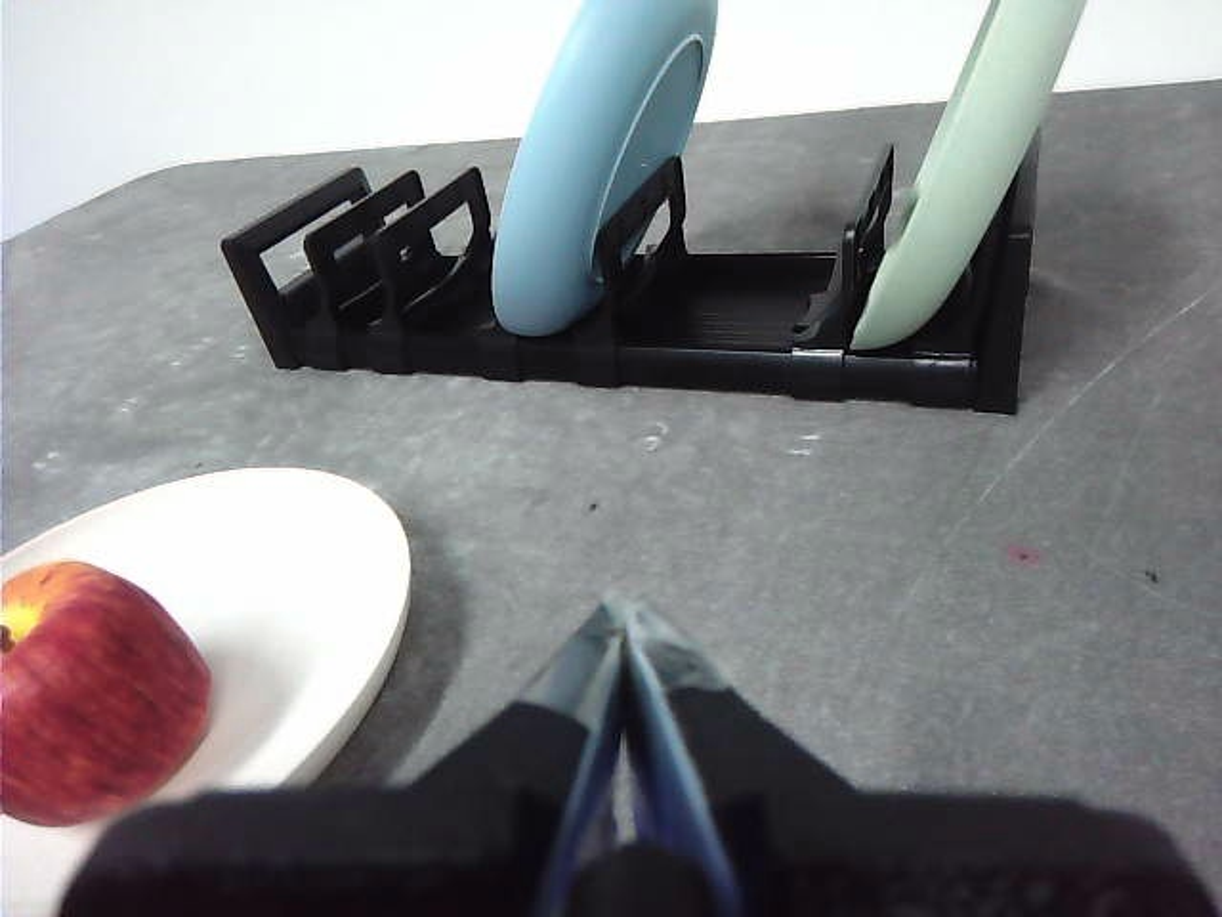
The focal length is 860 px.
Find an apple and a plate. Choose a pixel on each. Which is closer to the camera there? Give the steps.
Apple: pixel (94, 694), depth ≈ 23.5 cm
Plate: pixel (289, 575), depth ≈ 34.1 cm
Compare the depths: 23.5 < 34.1
Closer to the camera: apple
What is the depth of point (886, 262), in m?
0.315
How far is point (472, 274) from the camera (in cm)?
52.2
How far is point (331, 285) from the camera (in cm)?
47.1
